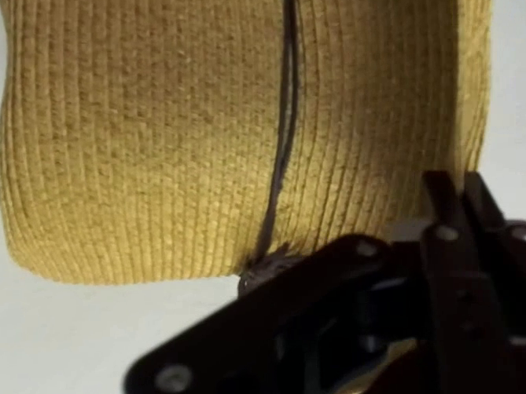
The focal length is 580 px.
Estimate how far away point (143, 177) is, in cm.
17.5
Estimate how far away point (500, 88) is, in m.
0.512
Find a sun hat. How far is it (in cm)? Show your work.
Location: (247, 10)
Opposite edges: (6, 73), (487, 73)
Size in pixels = 487 - 6 = 481 px
Physical size ≈ 14.1 cm
Depth = focal length · physical size / size in pixels = 580 · 14.1 / 481 = 17.0 cm
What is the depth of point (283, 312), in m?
0.099
